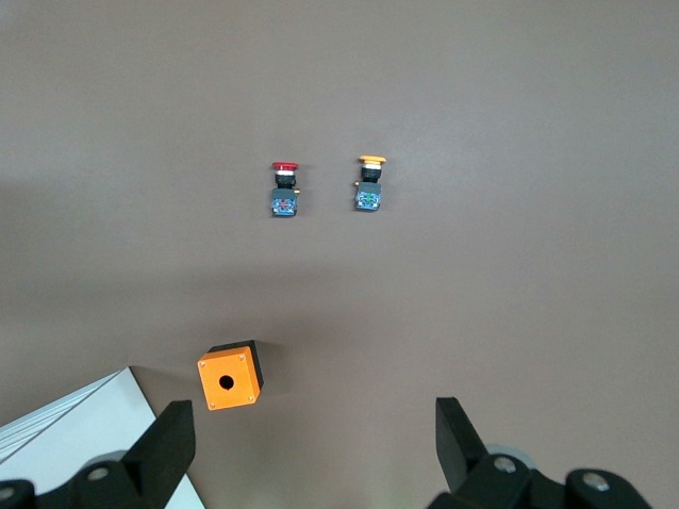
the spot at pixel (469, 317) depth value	0.64 meters.
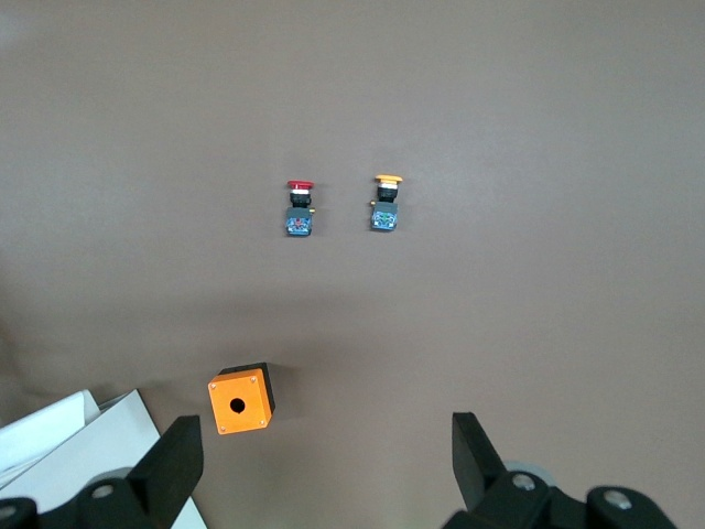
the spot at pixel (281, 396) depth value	0.66 meters.
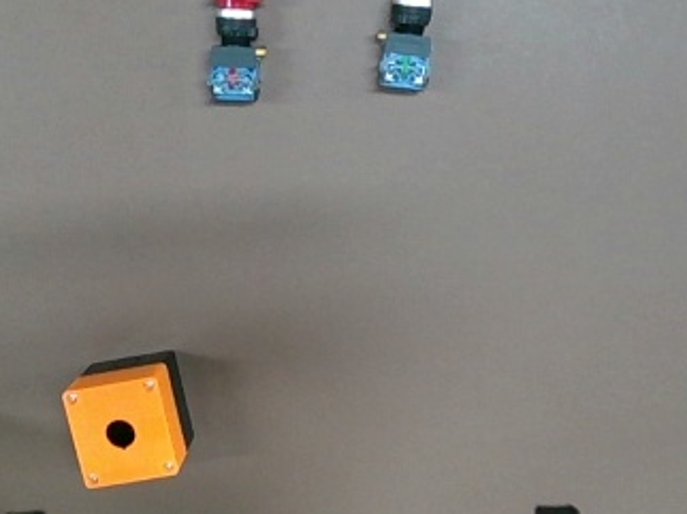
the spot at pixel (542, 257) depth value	0.64 meters.
